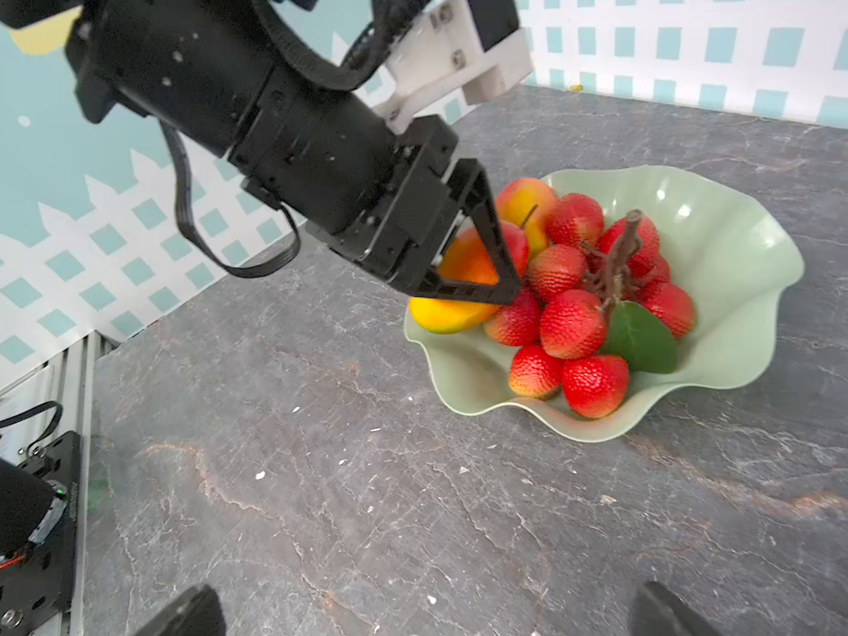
Depth aside, aligning with the pale green fruit bowl located at (740, 280) needs a move of 0.19 m to the right and 0.02 m up.
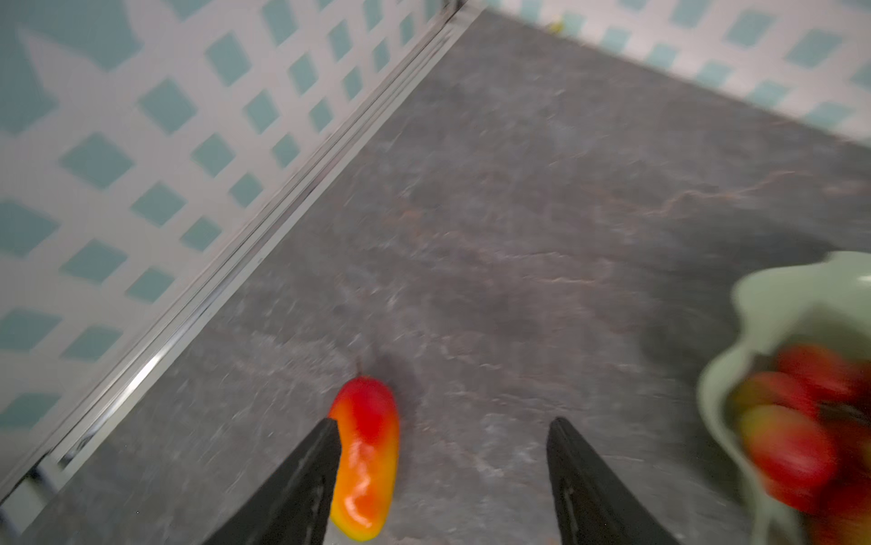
Depth aside, aligning with the red-and-yellow mango-shaped fruit located at (365, 453) needs a move of 0.04 m to the left and 0.08 m down.
